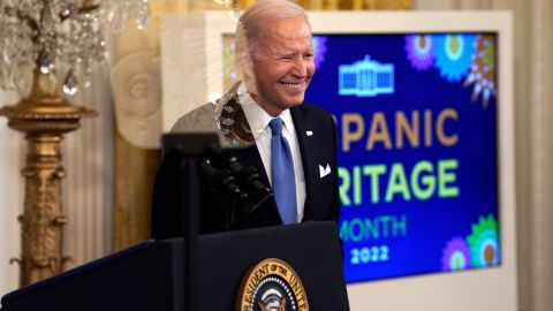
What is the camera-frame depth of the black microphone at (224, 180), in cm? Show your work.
Edges: (207, 159), (236, 201)
Actual span across the view: about 9.3 cm
Apparent span = sqrt((236 - 207)^2 + (201 - 159)^2) = 51 px
Focal length: about 1830 px
Depth = focal length * actual span / apparent span = 1830 * 9.3 / 51 = 333.7 cm
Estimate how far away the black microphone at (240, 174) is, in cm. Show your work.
Edges: (203, 160), (269, 195)
Actual span across the view: about 13.4 cm
Apparent span = sqrt((269 - 203)^2 + (195 - 160)^2) = 75 px
Depth = focal length * actual span / apparent span = 1830 * 13.4 / 75 = 327.0 cm
